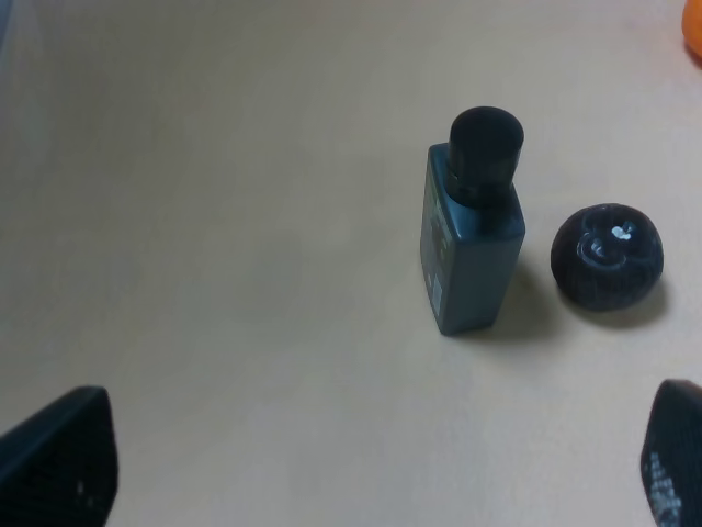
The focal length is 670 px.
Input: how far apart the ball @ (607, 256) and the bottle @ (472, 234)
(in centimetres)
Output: Approximately 9.5 cm
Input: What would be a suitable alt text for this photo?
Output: A dark rectangular bottle and a shiny dark round object on a pale surface, seen from a gripper camera.
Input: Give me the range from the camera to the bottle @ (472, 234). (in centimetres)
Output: Approximately 30.9 cm
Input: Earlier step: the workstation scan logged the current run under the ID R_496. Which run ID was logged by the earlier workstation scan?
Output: R_496
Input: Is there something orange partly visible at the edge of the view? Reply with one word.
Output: Yes
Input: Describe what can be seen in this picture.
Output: A dark bottle with a black cap stands beside a glossy dark round object on a light surface, with part of an orange object at the top right and dark gripper fingers at the lower corners.
